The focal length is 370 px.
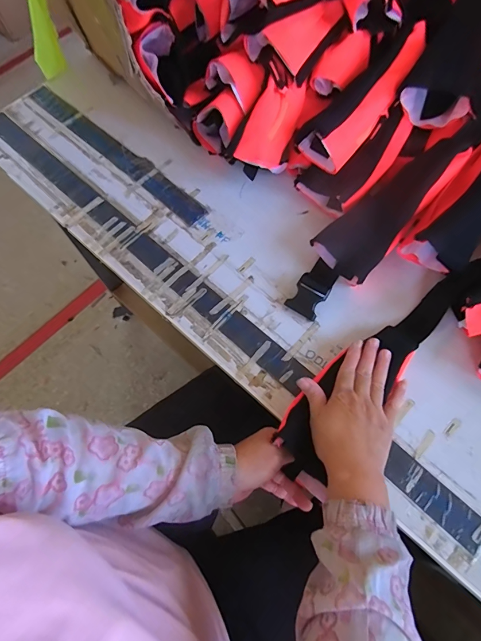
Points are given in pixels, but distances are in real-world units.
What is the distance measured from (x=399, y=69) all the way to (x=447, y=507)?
0.558 m

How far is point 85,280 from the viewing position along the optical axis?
4.601ft

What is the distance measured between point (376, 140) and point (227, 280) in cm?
29.3

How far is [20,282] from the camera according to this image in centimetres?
138.4

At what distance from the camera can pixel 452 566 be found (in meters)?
0.380

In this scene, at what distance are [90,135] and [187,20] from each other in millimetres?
246

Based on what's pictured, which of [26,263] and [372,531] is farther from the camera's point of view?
[26,263]

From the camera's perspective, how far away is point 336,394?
0.419 m

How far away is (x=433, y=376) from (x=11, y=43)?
2623mm

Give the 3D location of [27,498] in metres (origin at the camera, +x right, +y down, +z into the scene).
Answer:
(-0.178, 0.150, 0.307)

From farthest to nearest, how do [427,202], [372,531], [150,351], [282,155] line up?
[150,351] → [282,155] → [427,202] → [372,531]

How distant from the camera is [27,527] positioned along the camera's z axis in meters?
0.235

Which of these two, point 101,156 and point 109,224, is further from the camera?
point 101,156

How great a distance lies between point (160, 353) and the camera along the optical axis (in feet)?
4.122

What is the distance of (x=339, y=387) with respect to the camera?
0.423 metres

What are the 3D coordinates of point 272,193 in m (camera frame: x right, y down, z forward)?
(0.052, -0.201, 0.591)

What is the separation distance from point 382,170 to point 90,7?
46.7 centimetres

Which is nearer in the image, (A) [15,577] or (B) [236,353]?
(A) [15,577]

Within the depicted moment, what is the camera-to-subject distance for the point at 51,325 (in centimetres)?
133.7

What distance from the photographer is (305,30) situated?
0.510m

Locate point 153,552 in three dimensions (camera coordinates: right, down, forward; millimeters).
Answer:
(-88, 237, 367)

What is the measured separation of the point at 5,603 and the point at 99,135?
0.681m

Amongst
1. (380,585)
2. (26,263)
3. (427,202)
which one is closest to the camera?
(380,585)
